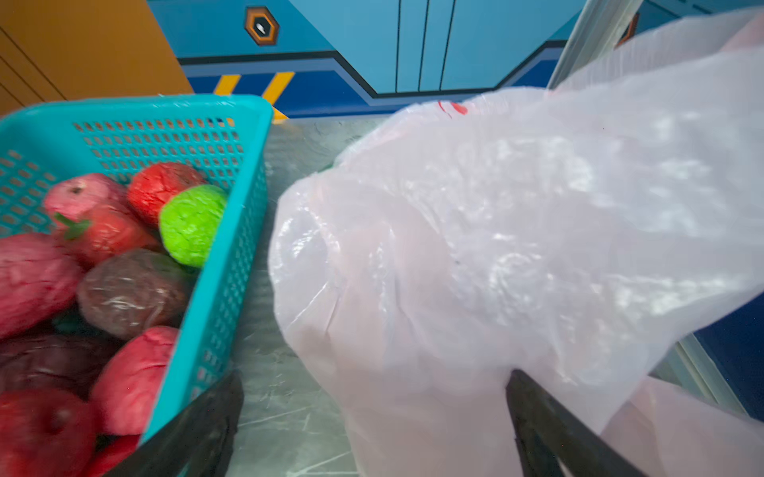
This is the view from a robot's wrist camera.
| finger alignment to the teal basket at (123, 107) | Left by 262 mm, up by 74 mm |
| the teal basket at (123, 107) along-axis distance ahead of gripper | 237 mm |
